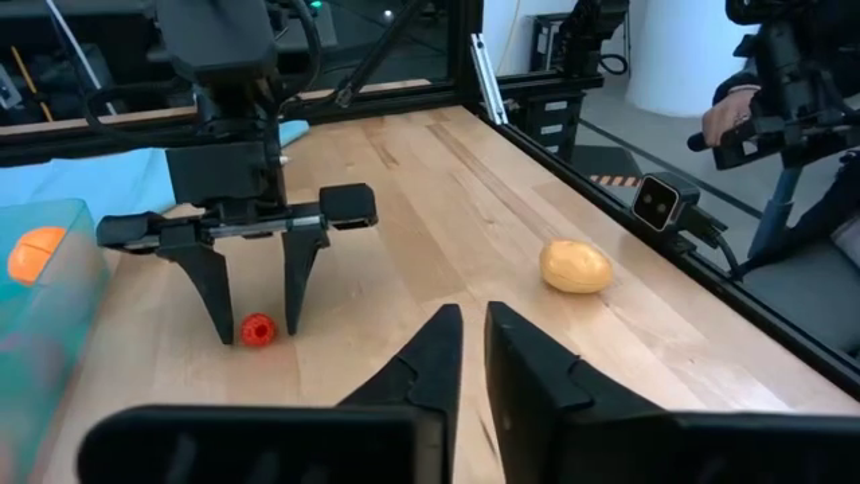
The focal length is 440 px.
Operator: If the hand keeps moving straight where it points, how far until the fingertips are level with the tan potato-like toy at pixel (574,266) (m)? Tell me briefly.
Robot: Approximately 0.219 m.
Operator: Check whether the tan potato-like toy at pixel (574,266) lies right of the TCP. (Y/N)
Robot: Y
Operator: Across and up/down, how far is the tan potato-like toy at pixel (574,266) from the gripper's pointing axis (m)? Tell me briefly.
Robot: The gripper should go 0.099 m right and 0.076 m down.
